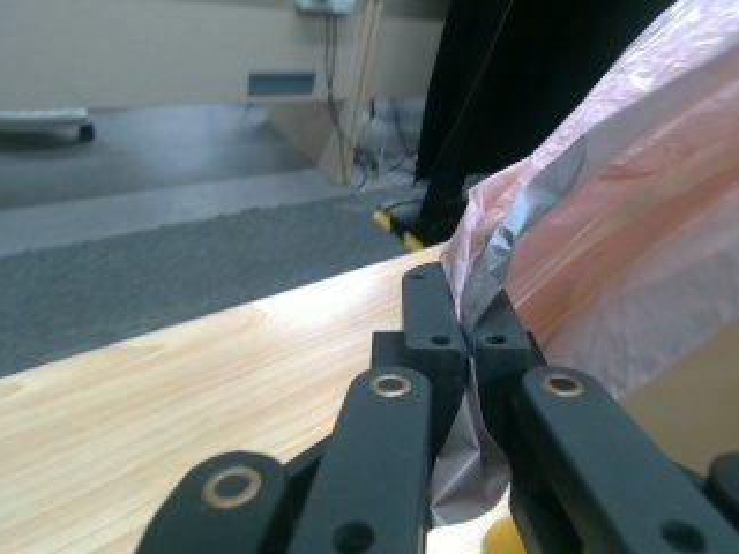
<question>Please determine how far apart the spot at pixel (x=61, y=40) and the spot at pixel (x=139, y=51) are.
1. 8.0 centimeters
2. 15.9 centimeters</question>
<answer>2</answer>
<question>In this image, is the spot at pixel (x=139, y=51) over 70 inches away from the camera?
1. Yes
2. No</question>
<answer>2</answer>
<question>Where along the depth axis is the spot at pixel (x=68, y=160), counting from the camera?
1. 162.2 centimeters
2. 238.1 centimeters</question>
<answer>1</answer>
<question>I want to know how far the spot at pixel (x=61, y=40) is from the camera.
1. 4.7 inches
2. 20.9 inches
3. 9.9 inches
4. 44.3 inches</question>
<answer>4</answer>
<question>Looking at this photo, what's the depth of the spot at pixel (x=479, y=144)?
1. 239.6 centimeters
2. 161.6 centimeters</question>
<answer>2</answer>
